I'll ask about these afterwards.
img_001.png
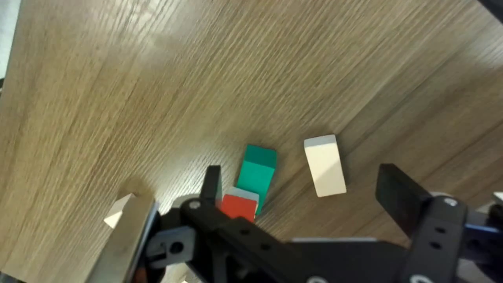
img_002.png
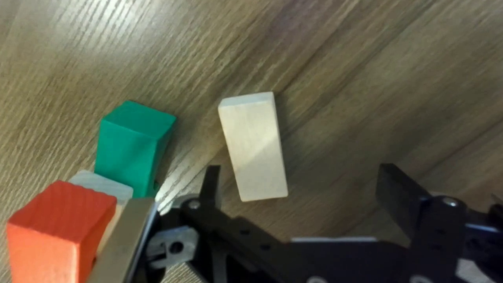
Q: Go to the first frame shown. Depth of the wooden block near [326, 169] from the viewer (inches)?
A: approximately 10.7 inches
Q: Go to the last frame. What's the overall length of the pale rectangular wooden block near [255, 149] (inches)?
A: approximately 2.4 inches
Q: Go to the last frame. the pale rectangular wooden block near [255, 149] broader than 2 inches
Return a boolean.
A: false
